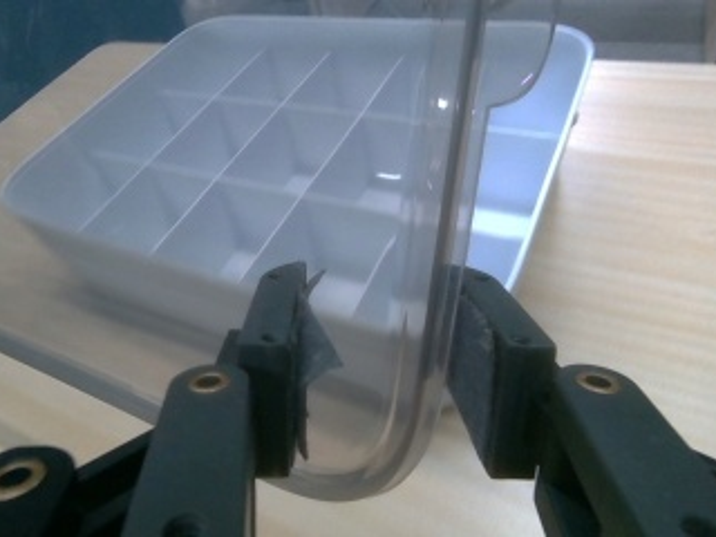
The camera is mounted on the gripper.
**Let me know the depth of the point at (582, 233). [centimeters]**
30.3 cm

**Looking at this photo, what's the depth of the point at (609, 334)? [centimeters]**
26.0 cm

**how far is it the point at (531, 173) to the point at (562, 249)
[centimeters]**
5.3 cm

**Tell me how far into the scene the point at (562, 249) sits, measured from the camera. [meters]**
0.297 m

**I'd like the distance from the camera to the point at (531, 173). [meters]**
0.313 m

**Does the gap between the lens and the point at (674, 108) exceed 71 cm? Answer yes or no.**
No

